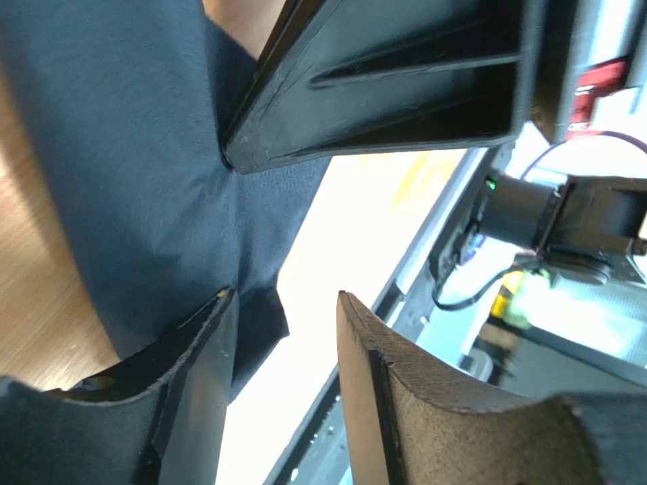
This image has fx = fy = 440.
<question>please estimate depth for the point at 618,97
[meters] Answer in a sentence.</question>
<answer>The distance between the lens and the point at 618,97 is 0.097 meters.</answer>
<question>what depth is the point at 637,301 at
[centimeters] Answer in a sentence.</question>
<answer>In camera coordinates, the point at 637,301 has a depth of 404.4 centimeters.</answer>
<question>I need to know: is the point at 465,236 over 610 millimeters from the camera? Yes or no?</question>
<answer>no</answer>
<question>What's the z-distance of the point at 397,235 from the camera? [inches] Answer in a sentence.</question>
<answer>Measured from the camera, the point at 397,235 is 12.1 inches away.</answer>
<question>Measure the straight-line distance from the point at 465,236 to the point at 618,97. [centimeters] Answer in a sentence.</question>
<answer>In the real scene, the point at 465,236 and the point at 618,97 are separated by 33.7 centimeters, point to point.</answer>
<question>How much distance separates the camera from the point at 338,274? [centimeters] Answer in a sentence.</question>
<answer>Looking through the camera, the point at 338,274 is about 24.7 centimeters away.</answer>
